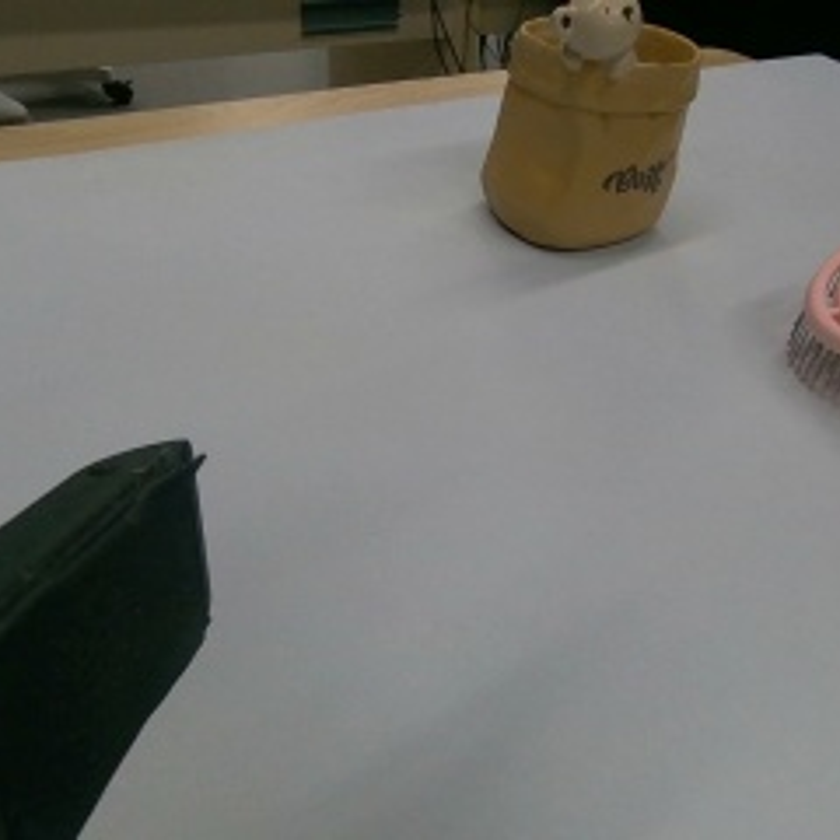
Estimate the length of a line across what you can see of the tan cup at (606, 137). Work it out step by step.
True size ≈ 7.6 cm
Opposite edges: (501, 111), (677, 155)
Apparent size = √((677 - 501)² + (155 - 111)²) = 181 px
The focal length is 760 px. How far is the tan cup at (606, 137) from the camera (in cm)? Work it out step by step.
Distance from the camera = focal length · true size / apparent size = 760 · 7.6 / 181 = 31.9 cm
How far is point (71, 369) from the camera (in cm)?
23.4
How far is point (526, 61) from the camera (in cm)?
29.3
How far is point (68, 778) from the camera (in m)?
0.065
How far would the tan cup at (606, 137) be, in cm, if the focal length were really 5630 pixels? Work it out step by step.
Distance from the camera = focal length · true size / apparent size = 5630 · 7.6 / 181 = 236.4 cm
